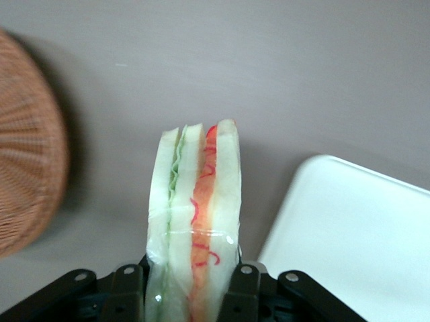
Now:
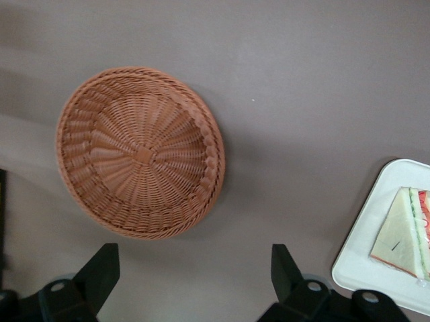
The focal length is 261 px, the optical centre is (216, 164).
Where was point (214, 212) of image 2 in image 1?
[80, 222]
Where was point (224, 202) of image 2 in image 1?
[93, 208]
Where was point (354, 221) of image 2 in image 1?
[265, 239]
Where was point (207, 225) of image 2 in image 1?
[72, 239]
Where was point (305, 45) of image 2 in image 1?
out of view
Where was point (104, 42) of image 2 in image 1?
out of view
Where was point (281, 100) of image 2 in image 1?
[160, 67]
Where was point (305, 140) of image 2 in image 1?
hidden
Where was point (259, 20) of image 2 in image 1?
out of view
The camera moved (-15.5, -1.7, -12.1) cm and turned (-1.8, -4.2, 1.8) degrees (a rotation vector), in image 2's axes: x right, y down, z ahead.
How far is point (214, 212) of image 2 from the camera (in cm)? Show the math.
Match in image 1: (80, 222)
Lens distortion: small
Corrected for the turn = (80, 222) rotated by (1.8, 4.2, -1.8) degrees = (106, 215)
Disparity in x = 106 - 214 = -108 px
Pixels from centre = 106 - 216 = -110 px
Depth = (focal length * move right - pixels from centre * move ahead) / disparity = (261 * (-15.5) - (-110) * (-12.1)) / (-108) = (-4045.5 - 1331) / (-108) = -5376.5 / (-108) = 49.8 cm
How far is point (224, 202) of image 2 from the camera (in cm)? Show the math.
Match in image 1: (93, 208)
Lens distortion: small
Corrected for the turn = (93, 208) rotated by (1.8, 4.2, -1.8) degrees = (117, 202)
Disparity in x = 117 - 224 = -107 px
Pixels from centre = 117 - 216 = -99 px
Depth = (focal length * move right - pixels from centre * move ahead) / disparity = (261 * (-15.5) - (-99) * (-12.1)) / (-107) = (-4045.5 - 1197.9) / (-107) = -5243.4 / (-107) = 49.0 cm
